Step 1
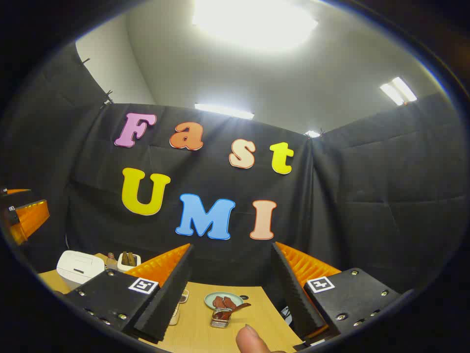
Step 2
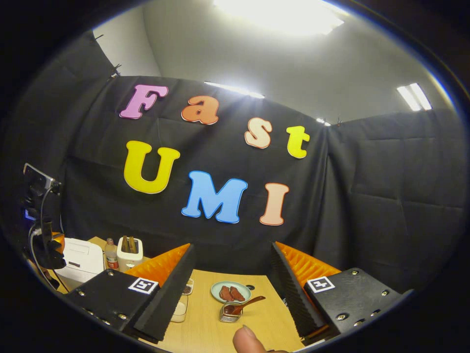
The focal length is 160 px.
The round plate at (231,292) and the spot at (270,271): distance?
~44.4 cm
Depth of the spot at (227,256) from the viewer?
~86.0 cm
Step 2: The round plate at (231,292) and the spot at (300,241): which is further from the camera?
the spot at (300,241)
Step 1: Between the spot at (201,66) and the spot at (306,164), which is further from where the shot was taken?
the spot at (201,66)
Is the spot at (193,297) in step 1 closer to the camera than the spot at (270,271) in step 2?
yes
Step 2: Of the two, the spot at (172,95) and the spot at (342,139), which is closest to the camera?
the spot at (172,95)
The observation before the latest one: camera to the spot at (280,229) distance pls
~95.3 cm
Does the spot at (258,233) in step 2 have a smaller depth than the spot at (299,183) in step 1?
yes
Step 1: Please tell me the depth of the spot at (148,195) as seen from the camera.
~84.4 cm
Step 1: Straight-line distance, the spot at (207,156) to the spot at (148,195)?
~47.6 cm
